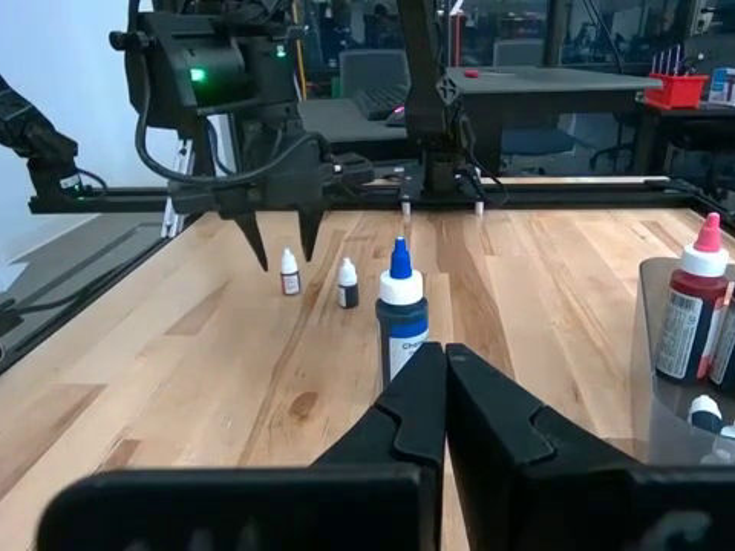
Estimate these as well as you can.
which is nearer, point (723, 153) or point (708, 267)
point (708, 267)
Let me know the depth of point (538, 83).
42.7 inches
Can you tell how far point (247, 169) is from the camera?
16.6 inches
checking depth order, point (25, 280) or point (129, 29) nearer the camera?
point (129, 29)
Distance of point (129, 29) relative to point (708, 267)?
16.7 inches
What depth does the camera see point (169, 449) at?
12.7 inches
